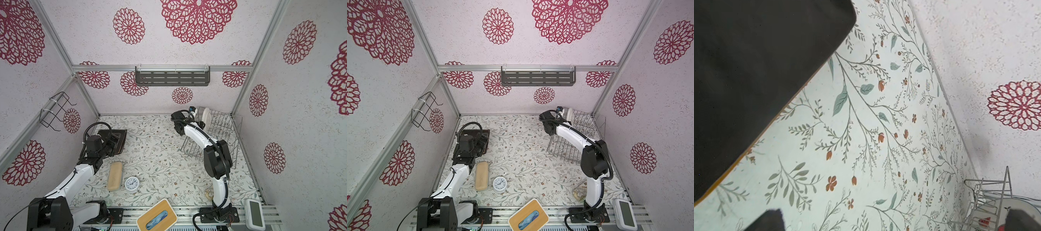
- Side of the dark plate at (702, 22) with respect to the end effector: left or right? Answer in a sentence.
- In this image, the dark plate at (702, 22) sits on the gripper's left.
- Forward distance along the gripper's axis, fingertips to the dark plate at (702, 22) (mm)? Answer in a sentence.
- The axial distance from the jaws to the dark plate at (702, 22) is 85 mm.
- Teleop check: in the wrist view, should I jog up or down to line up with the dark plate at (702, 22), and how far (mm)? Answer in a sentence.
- In end-effector coordinates, the vertical delta from the gripper's pointing axis to the dark plate at (702, 22) is 56 mm up.
